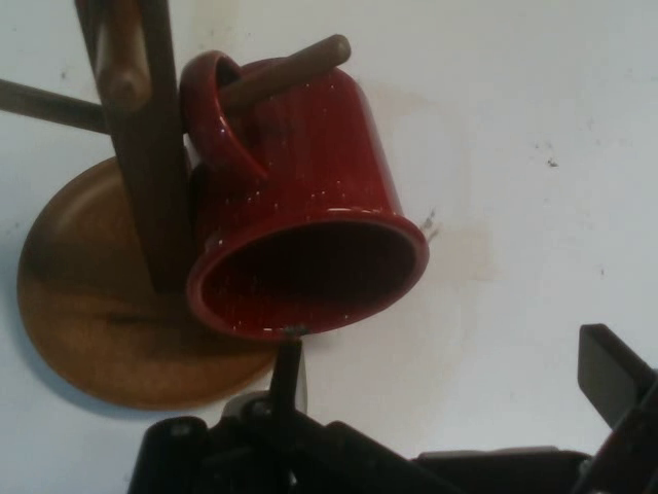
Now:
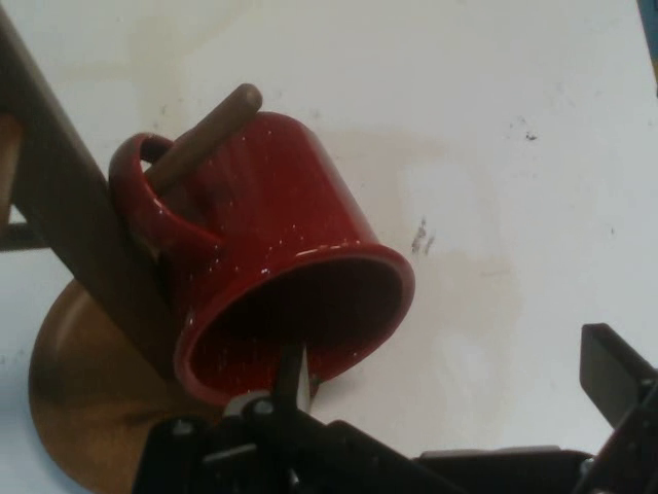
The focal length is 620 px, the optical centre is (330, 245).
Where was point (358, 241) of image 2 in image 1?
[391, 212]
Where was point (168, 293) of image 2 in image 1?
[195, 210]
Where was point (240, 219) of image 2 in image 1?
[287, 160]
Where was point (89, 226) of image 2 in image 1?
[153, 125]
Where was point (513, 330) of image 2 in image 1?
[487, 336]
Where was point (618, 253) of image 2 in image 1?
[600, 293]
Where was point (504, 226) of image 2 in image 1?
[505, 239]
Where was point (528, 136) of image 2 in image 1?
[550, 162]
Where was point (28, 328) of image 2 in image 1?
[28, 204]
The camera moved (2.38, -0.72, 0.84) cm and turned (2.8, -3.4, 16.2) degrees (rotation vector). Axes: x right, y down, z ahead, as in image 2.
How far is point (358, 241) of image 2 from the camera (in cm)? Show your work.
Match in image 1: (391, 212)
Lens distortion: small
Corrected for the turn = (391, 212) rotated by (-2.8, 3.4, -16.2) degrees = (420, 221)
Disparity in x = 420 − 358 = 62 px
Pixels from centre = 420 − 330 = 90 px
Depth = (focal length × move right − pixels from centre × move ahead) ÷ disparity = (620 × 2.38 − 90 × 0.84) ÷ 62 = (1475.6 − 75.6) ÷ 62 = 1400 ÷ 62 = 22.6 cm
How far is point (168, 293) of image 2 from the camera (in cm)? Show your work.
Match in image 1: (195, 210)
Lens distortion: small
Corrected for the turn = (195, 210) rotated by (-2.8, 3.4, -16.2) degrees = (233, 274)
Disparity in x = 233 − 168 = 65 px
Pixels from centre = 233 − 330 = -97 px
Depth = (focal length × move right − pixels from centre × move ahead) ÷ disparity = (620 × 2.38 − (-97) × 0.84) ÷ 65 = (1475.6 − (-81.48)) ÷ 65 = 1557.08 ÷ 65 = 24.0 cm
